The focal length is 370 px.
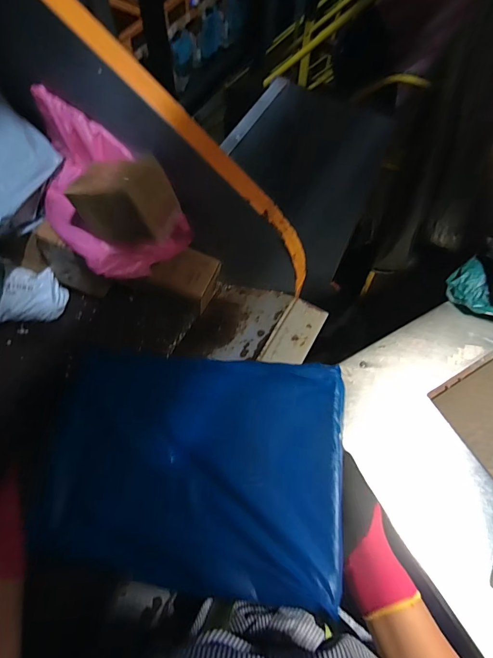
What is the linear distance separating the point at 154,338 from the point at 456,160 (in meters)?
1.181

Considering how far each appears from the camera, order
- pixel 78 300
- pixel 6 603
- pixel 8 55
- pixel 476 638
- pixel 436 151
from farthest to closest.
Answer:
1. pixel 436 151
2. pixel 78 300
3. pixel 8 55
4. pixel 476 638
5. pixel 6 603

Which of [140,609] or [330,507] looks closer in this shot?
[330,507]

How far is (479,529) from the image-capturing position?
0.482 meters

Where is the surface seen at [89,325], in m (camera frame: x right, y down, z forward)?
(-0.318, -0.006, 0.758)

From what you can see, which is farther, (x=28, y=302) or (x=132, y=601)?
(x=28, y=302)

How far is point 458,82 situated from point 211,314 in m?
1.092

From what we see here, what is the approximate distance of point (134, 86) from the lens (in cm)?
48.9

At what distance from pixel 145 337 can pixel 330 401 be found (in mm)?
441

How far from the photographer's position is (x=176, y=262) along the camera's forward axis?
28.33 inches

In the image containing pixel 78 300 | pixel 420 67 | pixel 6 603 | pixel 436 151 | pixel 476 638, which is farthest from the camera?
pixel 420 67

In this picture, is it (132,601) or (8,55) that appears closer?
(132,601)

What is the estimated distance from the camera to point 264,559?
366 mm

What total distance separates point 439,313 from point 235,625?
0.532 metres

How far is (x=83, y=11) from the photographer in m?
0.468

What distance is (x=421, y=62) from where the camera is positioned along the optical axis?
157.9cm

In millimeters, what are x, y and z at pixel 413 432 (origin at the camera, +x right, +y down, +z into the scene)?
(245, 151, 548)

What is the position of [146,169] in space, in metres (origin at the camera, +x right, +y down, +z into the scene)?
(-0.139, -0.220, 0.518)

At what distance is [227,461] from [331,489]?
0.114 meters

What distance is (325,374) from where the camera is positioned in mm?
434

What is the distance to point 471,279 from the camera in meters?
0.633

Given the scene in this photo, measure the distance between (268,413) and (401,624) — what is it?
9.29 inches

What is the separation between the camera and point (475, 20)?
1064 millimetres
